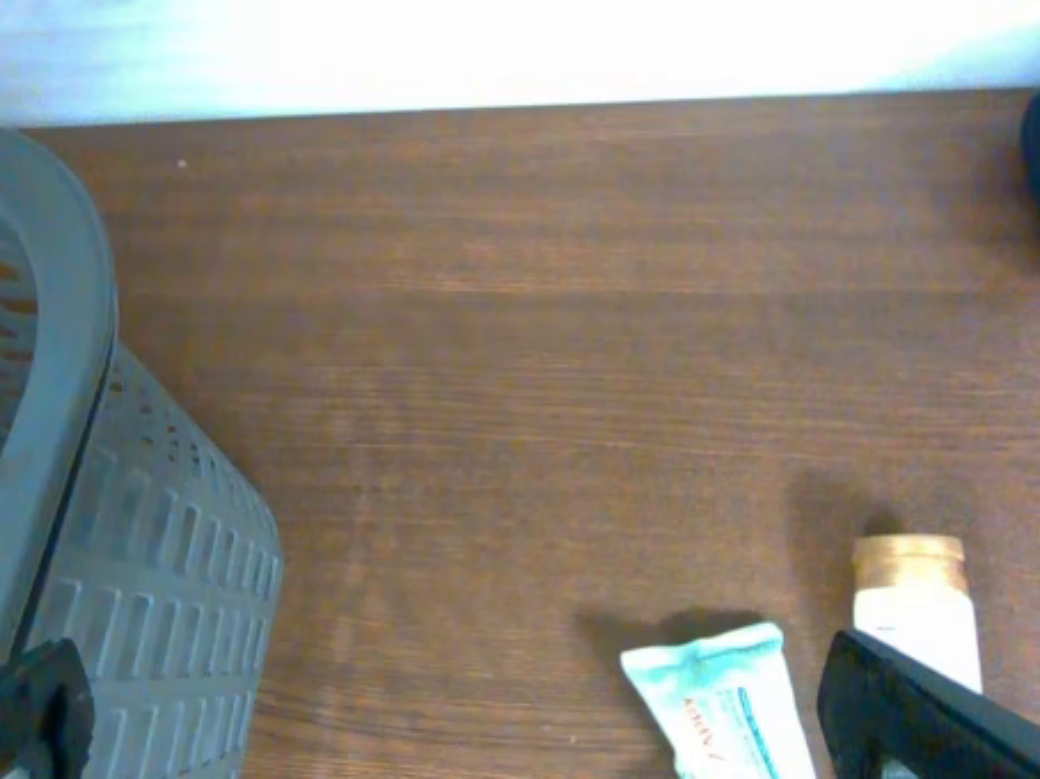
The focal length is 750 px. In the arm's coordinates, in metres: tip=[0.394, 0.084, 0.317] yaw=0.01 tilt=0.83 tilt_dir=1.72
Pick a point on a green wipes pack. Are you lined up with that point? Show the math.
Green wipes pack: at (711, 683)
Spot straight below the gripper: (544, 693)
Gap right in the picture ≈ 0.082 m
Gap up in the picture ≈ 0.005 m
Picture right, in the arm's axes = (cos(yaw), sin(yaw)) = (cos(0.01), sin(0.01)) = (1.000, 0.010)
Picture up, in the arm's axes = (-sin(yaw), cos(yaw)) = (-0.010, 1.000)
Move = gap right × picture right + gap up × picture up = 0.082 × (1.000, 0.010) + 0.005 × (-0.010, 1.000) = (0.082, 0.006) m
New position = tip + move = (0.394, 0.084) + (0.082, 0.006) = (0.476, 0.090) m
Length of the move = √(0.082² + 0.006²) = 0.082 m
Lined up (within 0.02 m)? 0.082 ≥ 0.02, so no
